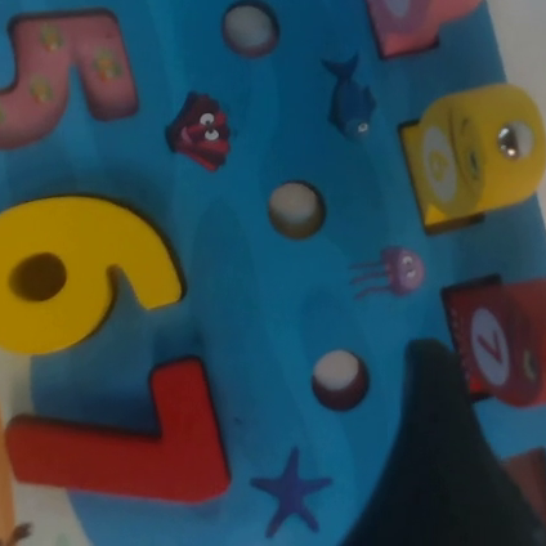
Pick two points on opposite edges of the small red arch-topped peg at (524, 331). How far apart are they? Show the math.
Actual size ~ 2.3 cm
Opposite edges: (515, 284), (540, 405)
Apparent size = sqrt((540 - 515)**2 + (405 - 284)**2) = 124 px
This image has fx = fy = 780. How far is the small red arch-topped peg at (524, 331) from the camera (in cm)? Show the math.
Depth = focal length * actual size / apparent size = 780 * 2.3 / 124 = 14.5 cm
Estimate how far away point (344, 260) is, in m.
0.167
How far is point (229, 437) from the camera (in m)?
0.161
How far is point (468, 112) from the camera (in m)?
0.142
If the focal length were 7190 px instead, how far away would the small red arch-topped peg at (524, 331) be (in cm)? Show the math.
Depth = focal length * actual size / apparent size = 7190 * 2.3 / 124 = 133.4 cm
